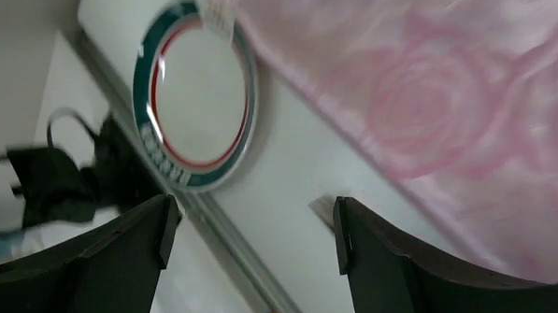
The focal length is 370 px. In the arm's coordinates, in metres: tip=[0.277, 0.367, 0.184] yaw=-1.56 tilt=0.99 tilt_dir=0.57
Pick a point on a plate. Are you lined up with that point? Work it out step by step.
Plate: pixel (194, 94)
Spot straight below the gripper: (394, 170)
Error right in the picture: about -0.226 m
Error up in the picture: about 0.067 m
Picture right, in the arm's axes = (cos(yaw), sin(yaw)) = (cos(-1.56), sin(-1.56)) = (0.011, -1.000)
Picture up, in the arm's axes = (-sin(yaw), cos(yaw)) = (1.000, 0.011)
Move = error right * picture right + error up * picture up = -0.226 * (0.011, -1.000) + 0.067 * (1.000, 0.011) = (0.065, 0.227) m
Goal = tip + move = (0.277, 0.367) + (0.065, 0.227) = (0.342, 0.594) m
Length of the move = sqrt(0.065^2 + 0.227^2) = 0.236 m
Lined up (within 0.02 m)? 0.236 >= 0.02, so no
